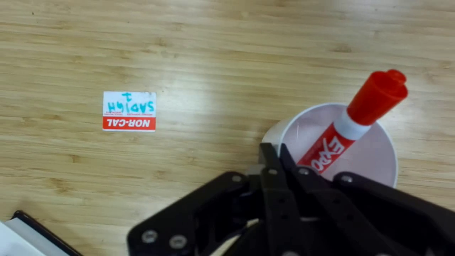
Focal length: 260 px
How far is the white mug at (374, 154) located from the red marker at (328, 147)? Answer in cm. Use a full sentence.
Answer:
Measured in 3D, the distance from the white mug at (374, 154) to the red marker at (328, 147) is 5.4 centimeters.
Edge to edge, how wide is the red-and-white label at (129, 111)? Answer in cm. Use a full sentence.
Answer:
The red-and-white label at (129, 111) is approximately 5.0 centimeters in width.
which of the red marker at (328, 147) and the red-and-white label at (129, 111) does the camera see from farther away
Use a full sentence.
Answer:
Seen from the camera, of the red marker at (328, 147) and the red-and-white label at (129, 111) the further one is the red-and-white label.
